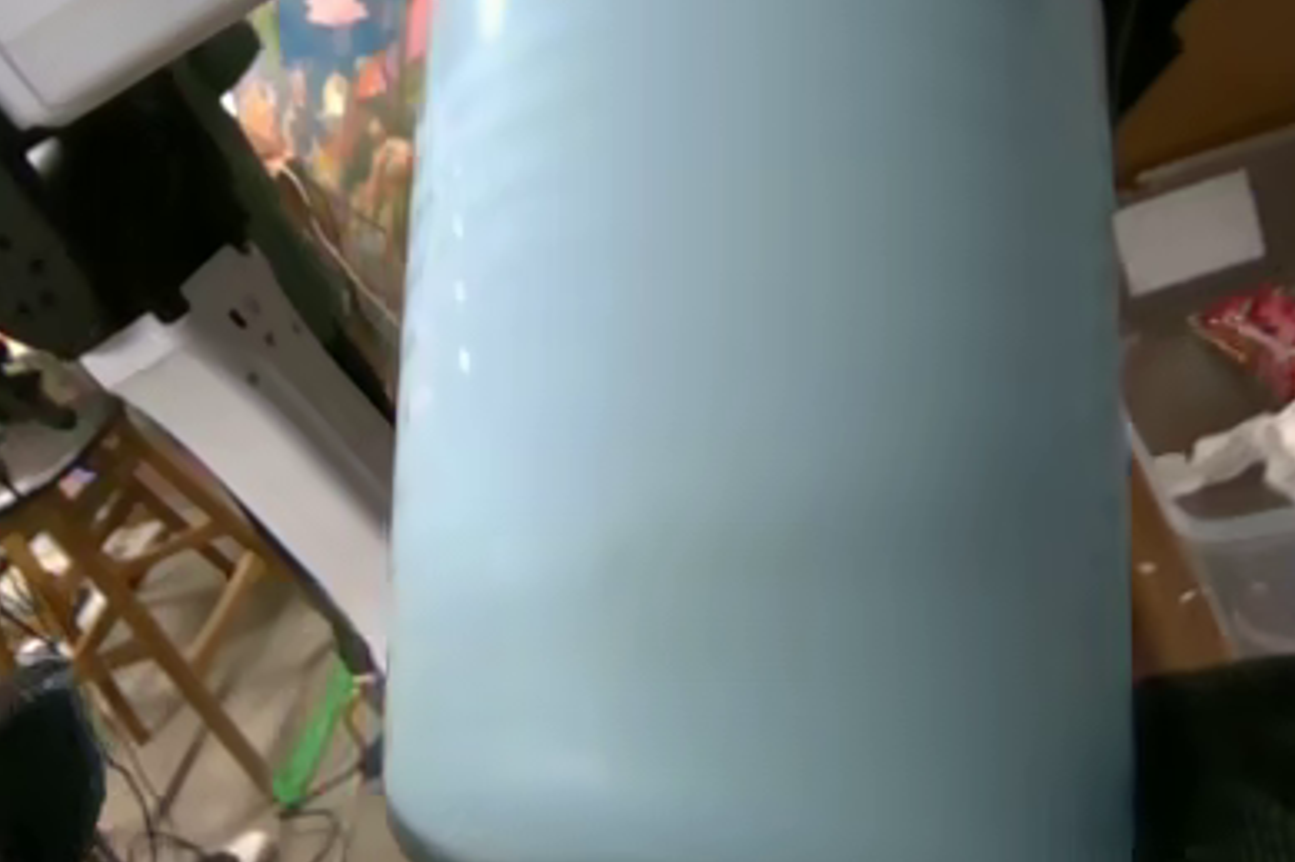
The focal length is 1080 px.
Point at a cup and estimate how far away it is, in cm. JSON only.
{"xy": [767, 331], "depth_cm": 7.9}
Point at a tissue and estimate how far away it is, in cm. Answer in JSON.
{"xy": [1283, 450], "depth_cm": 54.5}
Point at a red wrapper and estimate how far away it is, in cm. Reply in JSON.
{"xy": [1270, 344], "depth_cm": 62.5}
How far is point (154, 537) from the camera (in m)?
2.212
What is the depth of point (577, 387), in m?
0.082
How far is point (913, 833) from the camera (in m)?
0.069
